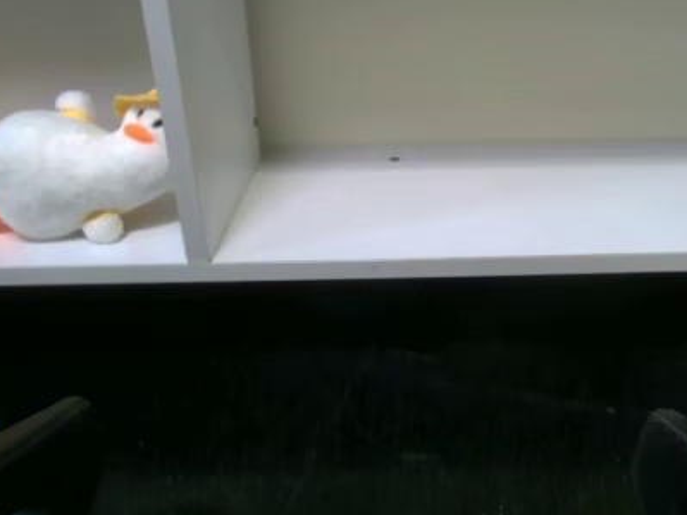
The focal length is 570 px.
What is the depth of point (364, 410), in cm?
32.7
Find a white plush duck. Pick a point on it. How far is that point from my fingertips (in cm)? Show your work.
Where the fingertips would meet: pixel (370, 412), depth ≈ 9.9 cm
White plush duck: pixel (71, 174), depth ≈ 32.0 cm
Forward = object depth − fingertip depth = 32.0 − 9.9 = 22.1 cm
Right of the fingertips ≈ -17.0 cm
Down from the fingertips ≈ -6.7 cm
Straight-line distance = √(forward² + right² + down²) = √(22.1² + (-17.0)² + (-6.7)²) = 28.7 cm
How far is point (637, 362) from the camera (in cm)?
35.2
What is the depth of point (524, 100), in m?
0.47
